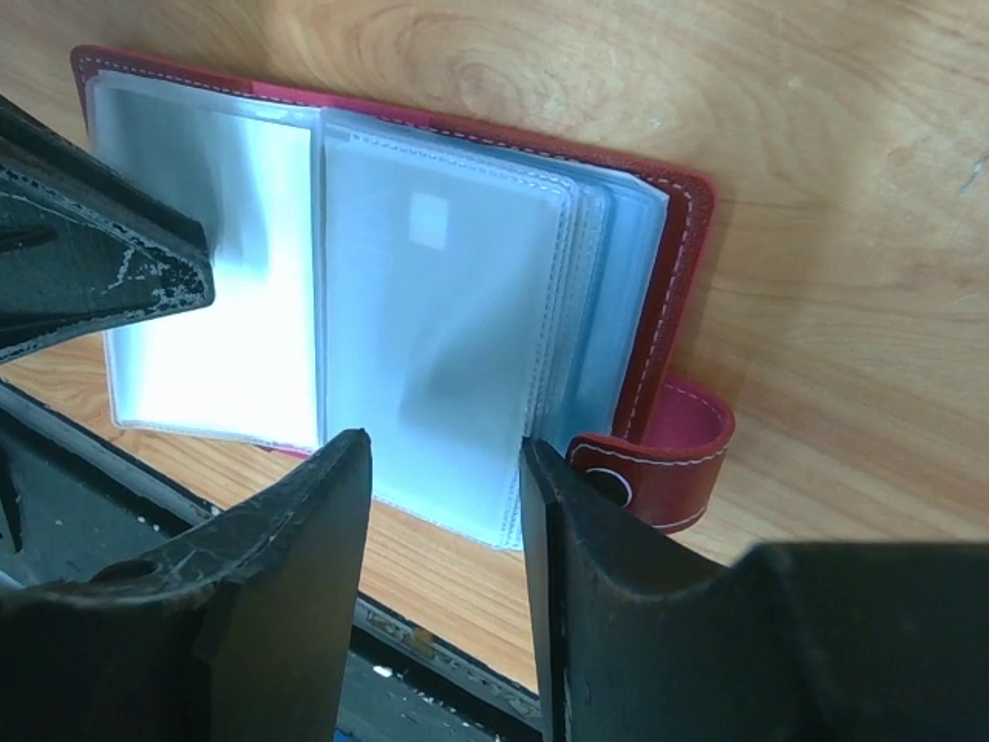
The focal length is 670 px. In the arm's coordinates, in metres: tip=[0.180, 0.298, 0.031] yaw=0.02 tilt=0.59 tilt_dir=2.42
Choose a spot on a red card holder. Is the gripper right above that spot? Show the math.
Red card holder: at (651, 464)
Going straight down, the gripper lands at: (457, 431)
Offset right in the image ~ 0.046 m
Offset up in the image ~ 0.014 m, after correcting for the viewing angle (in raw pixels, the point is below the landing spot)
Image right, in the arm's axes = (cos(yaw), sin(yaw)) = (cos(0.02), sin(0.02)) = (1.000, 0.020)
Image up, in the arm's axes = (-sin(yaw), cos(yaw)) = (-0.020, 1.000)
Move = offset right * image right + offset up * image up = 0.046 * (1.000, 0.020) + 0.014 * (-0.020, 1.000) = (0.046, 0.015) m
Goal = tip + move = (0.180, 0.298) + (0.046, 0.015) = (0.226, 0.313) m
Length of the move = sqrt(0.046**2 + 0.015**2) = 0.048 m
Lined up (within 0.02 m)? 0.048 >= 0.02, so no
